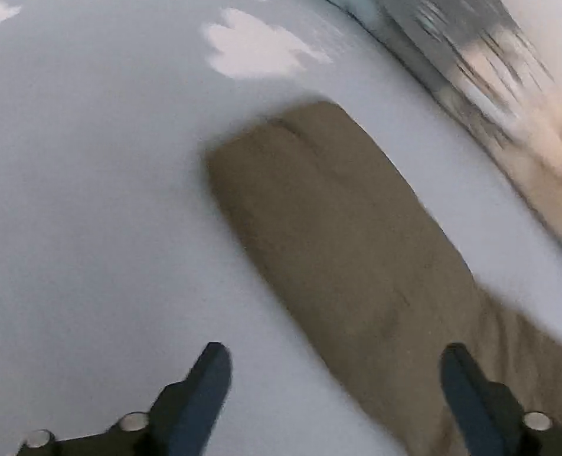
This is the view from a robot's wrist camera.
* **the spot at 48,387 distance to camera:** 134 mm.
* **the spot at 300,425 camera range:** 172 mm.
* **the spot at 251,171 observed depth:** 212 mm.
